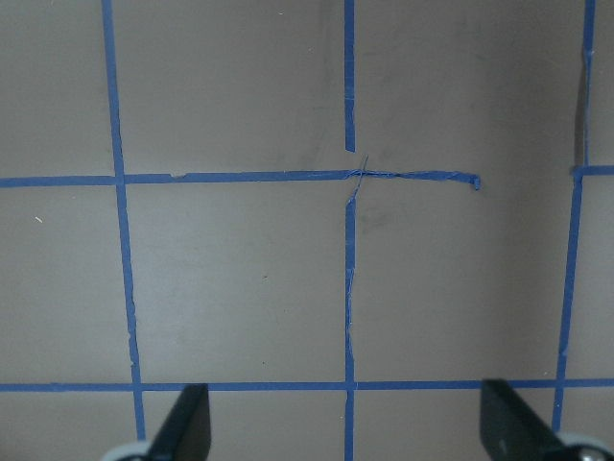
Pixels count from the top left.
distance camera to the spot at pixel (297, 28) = 17 in
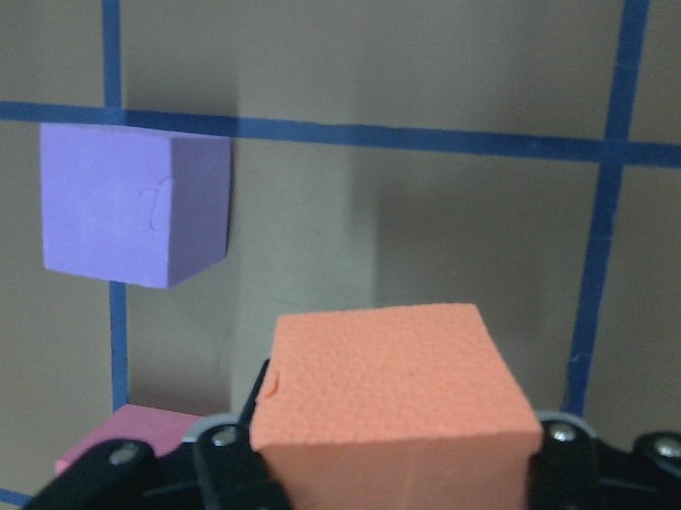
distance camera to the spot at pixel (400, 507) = 4 in
